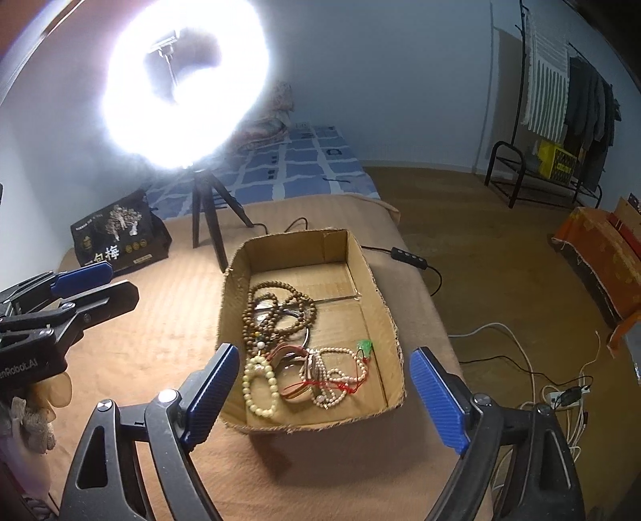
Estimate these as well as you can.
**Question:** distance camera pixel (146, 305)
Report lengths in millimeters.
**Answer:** 351 millimeters.

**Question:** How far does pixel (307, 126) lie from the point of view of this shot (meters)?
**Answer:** The depth is 1.308 meters.

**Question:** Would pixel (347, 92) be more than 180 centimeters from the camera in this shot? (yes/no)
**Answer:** No.

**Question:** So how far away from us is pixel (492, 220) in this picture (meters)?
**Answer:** That's 1.121 meters.

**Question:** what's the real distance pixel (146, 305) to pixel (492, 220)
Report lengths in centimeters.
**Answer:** Somewhere around 152.4 centimeters.

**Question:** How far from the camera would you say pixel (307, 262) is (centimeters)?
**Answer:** About 38.9 centimeters from the camera.

